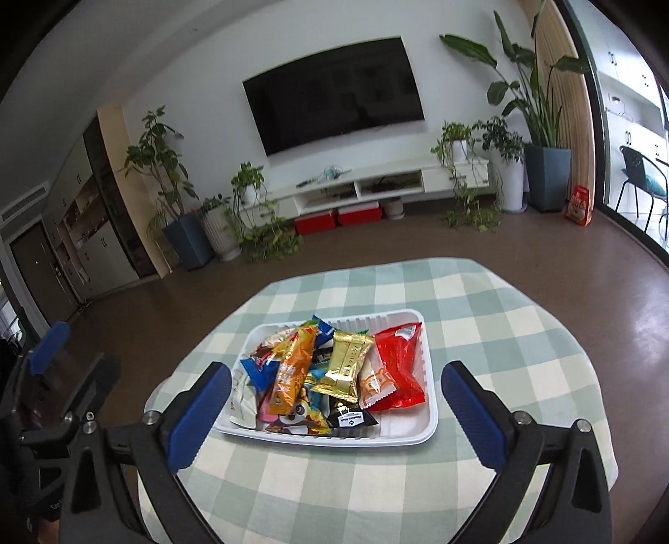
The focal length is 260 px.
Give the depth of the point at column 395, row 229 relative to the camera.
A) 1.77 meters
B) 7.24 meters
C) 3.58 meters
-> A
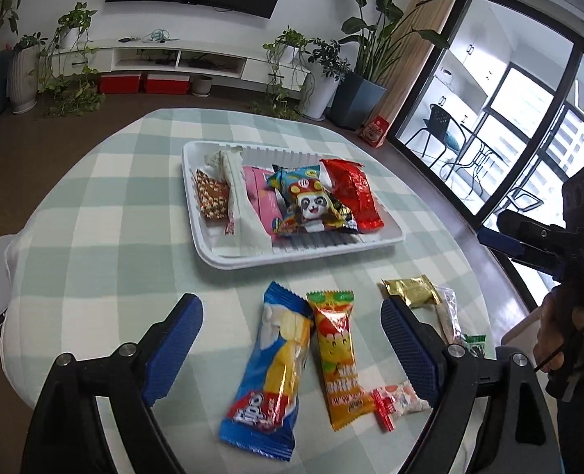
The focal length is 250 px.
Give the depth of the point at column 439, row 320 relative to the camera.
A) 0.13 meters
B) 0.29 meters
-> B
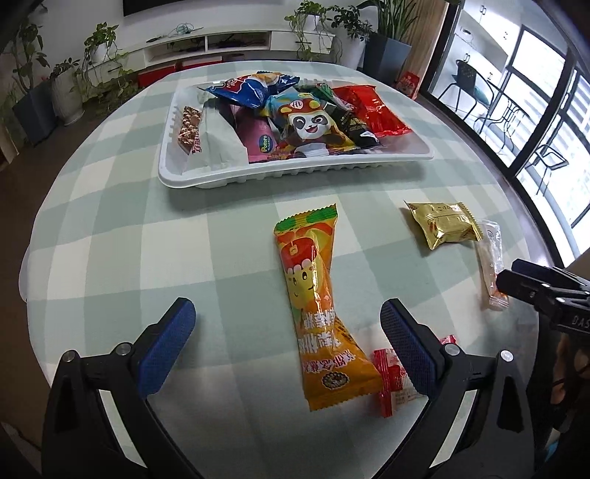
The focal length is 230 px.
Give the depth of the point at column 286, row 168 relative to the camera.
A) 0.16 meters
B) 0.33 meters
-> A
